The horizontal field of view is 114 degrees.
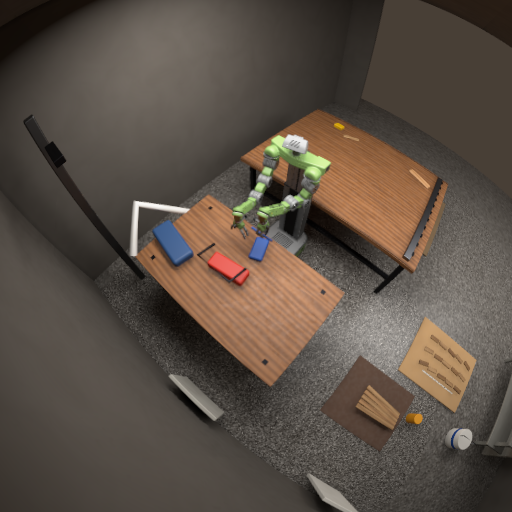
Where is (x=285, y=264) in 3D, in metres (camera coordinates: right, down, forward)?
(0.245, 0.071, 2.129)

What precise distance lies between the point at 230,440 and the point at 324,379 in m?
1.143

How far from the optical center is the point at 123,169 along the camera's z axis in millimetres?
2400

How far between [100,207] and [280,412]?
2884mm

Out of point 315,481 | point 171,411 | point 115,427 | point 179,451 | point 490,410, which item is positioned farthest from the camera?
point 490,410

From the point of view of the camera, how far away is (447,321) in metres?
2.669

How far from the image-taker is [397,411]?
2.151m

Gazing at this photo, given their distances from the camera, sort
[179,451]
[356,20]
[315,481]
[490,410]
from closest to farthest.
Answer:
[179,451] < [315,481] < [490,410] < [356,20]

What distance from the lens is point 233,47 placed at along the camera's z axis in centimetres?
233.6

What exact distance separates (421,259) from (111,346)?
378.0cm

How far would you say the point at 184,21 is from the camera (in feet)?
5.529

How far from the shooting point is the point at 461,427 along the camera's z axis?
1.964 m

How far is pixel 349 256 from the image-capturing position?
10.300 feet

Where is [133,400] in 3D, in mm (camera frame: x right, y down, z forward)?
(-693, 817, 1182)

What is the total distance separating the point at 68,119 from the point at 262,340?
2.436 metres

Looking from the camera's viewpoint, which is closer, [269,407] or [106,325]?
[106,325]

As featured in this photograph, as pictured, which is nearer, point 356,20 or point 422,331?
point 422,331

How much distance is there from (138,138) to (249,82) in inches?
68.11

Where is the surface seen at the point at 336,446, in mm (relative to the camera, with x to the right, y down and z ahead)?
(830, 1964, 2057)

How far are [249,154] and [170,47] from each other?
1.507 meters

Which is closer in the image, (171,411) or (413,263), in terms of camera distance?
(171,411)

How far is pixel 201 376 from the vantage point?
244.3cm

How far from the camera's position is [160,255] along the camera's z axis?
7.110 feet
